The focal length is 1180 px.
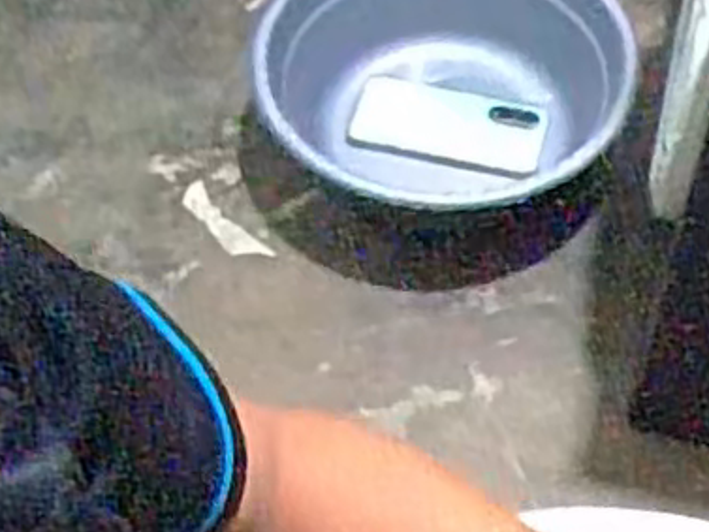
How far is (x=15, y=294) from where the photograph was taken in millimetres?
271

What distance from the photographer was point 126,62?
1.174m

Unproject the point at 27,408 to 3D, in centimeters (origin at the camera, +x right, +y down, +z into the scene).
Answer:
(-7.1, 3.1, 26.0)

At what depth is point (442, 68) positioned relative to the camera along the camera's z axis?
42.12 inches

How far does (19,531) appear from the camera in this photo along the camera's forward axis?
242 mm

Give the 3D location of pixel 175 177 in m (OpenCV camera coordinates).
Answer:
(-0.155, -0.077, 1.035)

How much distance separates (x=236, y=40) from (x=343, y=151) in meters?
0.197

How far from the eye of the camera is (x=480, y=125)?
3.417 feet

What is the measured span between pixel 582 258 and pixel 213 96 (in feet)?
1.300

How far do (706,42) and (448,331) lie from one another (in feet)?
1.167

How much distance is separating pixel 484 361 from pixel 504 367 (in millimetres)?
19

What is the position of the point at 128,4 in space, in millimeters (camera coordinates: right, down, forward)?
(-227, -264, 1202)

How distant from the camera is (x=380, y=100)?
1.058 meters

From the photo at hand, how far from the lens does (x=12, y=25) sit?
4.034ft

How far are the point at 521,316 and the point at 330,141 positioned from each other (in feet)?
0.778

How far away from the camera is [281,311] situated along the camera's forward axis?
969 mm

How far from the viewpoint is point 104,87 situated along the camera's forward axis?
3.773 ft

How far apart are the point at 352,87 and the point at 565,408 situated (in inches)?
14.41
